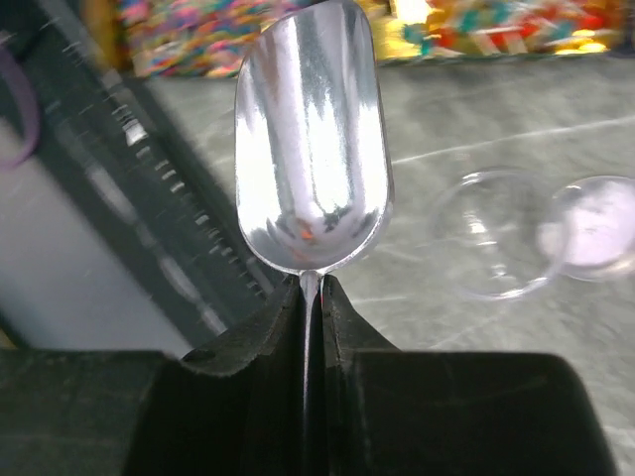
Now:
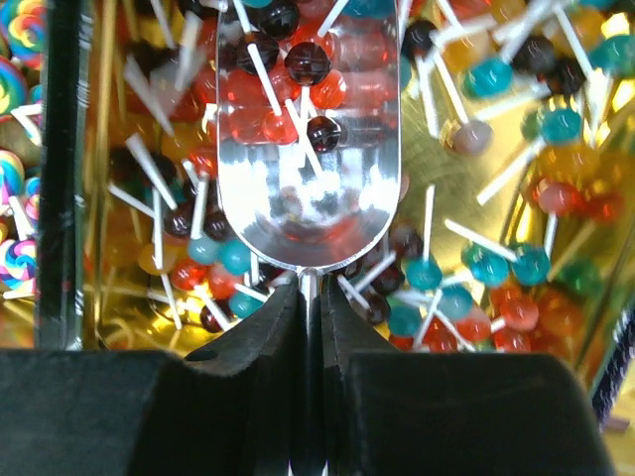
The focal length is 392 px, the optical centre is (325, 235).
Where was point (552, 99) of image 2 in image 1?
out of view
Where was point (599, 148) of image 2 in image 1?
out of view
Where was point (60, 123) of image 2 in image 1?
out of view
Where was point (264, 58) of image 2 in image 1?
out of view
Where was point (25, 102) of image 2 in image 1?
out of view
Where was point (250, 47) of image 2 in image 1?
out of view
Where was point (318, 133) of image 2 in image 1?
out of view
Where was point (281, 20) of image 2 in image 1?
out of view
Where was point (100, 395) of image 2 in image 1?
on the gripper
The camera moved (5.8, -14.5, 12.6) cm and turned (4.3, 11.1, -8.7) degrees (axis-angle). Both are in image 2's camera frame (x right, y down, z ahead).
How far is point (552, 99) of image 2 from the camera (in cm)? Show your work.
Same point in image 1: out of view, so can't triangulate
Depth ≈ 13.9 cm
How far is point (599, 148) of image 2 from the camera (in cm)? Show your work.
Same point in image 1: out of view, so can't triangulate
Depth ≈ 14.2 cm
